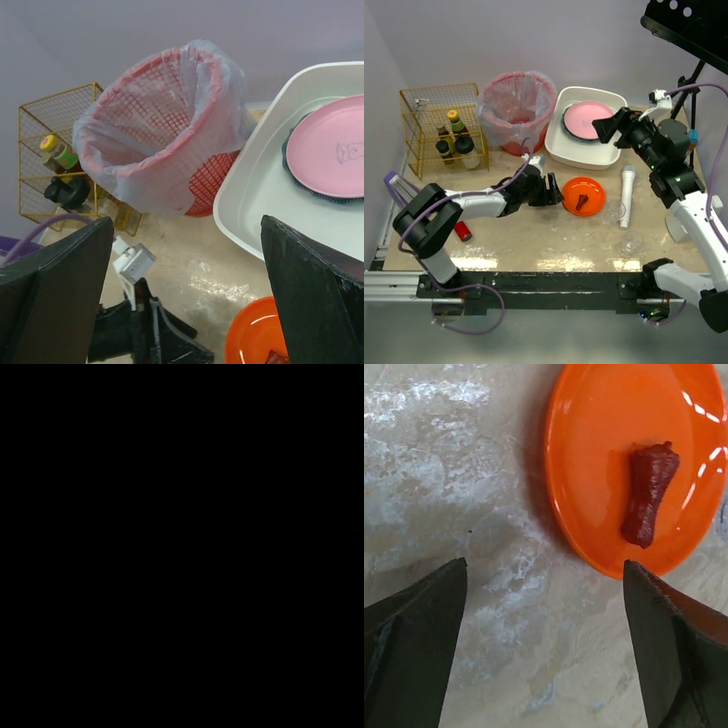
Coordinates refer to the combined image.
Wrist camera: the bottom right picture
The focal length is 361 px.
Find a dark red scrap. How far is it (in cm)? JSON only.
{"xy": [650, 494], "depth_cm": 20.5}
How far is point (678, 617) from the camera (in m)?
0.087
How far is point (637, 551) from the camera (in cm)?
22.1
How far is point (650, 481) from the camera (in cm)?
20.3
